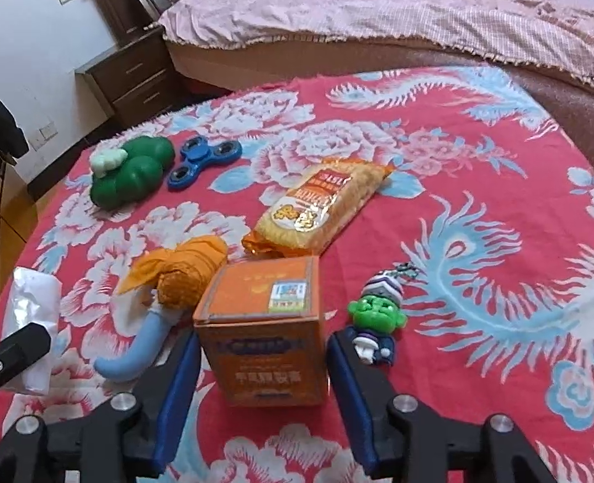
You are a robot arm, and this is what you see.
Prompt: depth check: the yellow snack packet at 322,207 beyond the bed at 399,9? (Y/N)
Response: N

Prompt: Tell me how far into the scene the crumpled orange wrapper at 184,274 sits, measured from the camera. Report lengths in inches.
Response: 6.9 inches

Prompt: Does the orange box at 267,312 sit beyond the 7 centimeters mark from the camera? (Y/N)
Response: Y

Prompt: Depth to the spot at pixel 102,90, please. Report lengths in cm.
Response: 131.7 centimeters

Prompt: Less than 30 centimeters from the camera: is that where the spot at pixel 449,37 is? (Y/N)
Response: N

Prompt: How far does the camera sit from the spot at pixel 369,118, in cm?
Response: 28.5 centimeters

